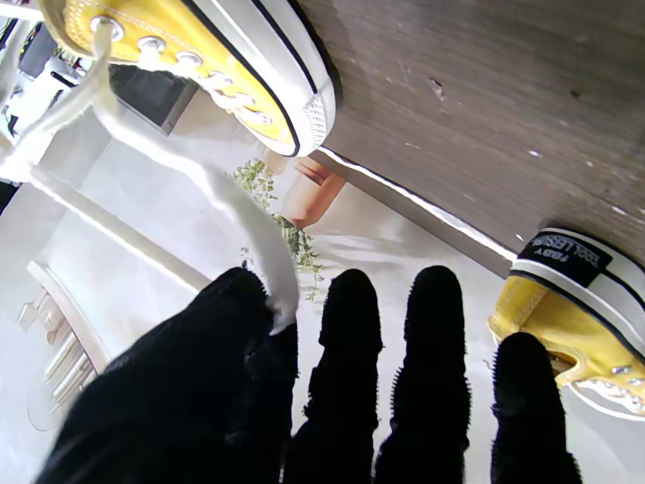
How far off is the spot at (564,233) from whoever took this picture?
17.6 cm
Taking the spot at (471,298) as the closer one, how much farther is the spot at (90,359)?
23.3 cm
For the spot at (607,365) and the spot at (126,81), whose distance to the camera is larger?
The spot at (126,81)
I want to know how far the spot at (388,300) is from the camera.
48.2 cm
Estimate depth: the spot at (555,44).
9.0 cm
